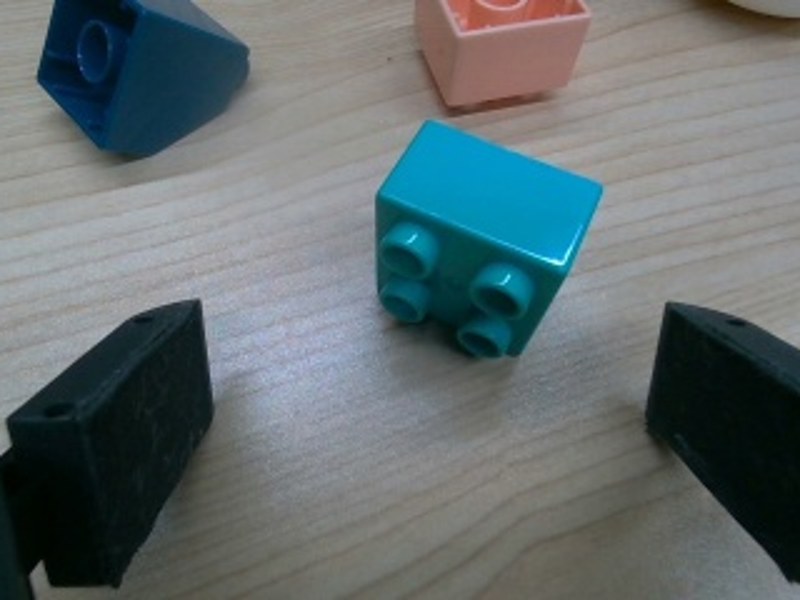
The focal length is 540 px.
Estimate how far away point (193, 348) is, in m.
0.084
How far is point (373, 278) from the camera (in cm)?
11.5
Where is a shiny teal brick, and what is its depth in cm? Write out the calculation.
Location: (488, 231)
Edges: (376, 201), (564, 281)
Apparent size = √((564 - 376)² + (281 - 201)²) = 204 px
True size ≈ 3.2 cm
Depth = focal length × true size / apparent size = 540 × 3.2 / 204 = 8.5 cm
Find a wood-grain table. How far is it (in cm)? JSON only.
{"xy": [286, 476], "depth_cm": 9.6}
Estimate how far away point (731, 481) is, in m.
0.072
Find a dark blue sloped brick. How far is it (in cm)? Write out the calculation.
Location: (141, 68)
Edges: (38, 78), (246, 78)
Apparent size = 246 - 38 = 208 px
True size ≈ 4.7 cm
Depth = focal length × true size / apparent size = 540 × 4.7 / 208 = 12.2 cm
